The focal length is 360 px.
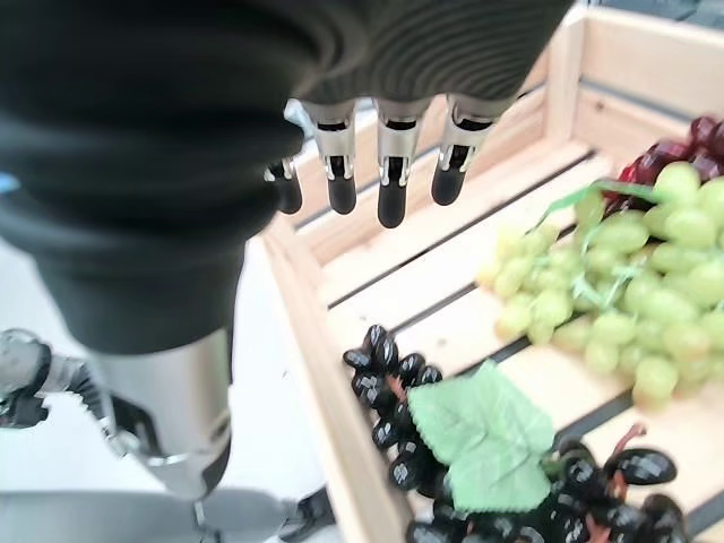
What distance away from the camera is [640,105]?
0.311 metres

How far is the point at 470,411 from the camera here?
212 millimetres

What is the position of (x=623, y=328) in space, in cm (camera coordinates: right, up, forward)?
(18.5, -2.6, 23.8)

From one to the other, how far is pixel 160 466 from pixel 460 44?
0.143 meters

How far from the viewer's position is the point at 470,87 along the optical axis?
0.079 metres

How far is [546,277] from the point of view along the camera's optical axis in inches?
11.50

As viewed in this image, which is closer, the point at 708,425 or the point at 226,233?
the point at 226,233

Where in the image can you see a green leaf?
(487, 436)

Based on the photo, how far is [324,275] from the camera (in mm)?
428

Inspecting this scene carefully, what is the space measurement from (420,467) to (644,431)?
156 mm

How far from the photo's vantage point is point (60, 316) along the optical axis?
0.244 ft

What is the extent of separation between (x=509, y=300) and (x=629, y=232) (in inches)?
3.84

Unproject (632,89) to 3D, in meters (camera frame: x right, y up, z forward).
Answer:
(0.251, 0.174, 0.311)

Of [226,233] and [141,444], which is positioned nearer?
[226,233]

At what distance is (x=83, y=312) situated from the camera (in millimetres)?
70

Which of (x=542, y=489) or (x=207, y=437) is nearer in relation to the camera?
(x=207, y=437)

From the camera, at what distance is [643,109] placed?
310mm

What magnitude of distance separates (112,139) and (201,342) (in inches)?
1.93
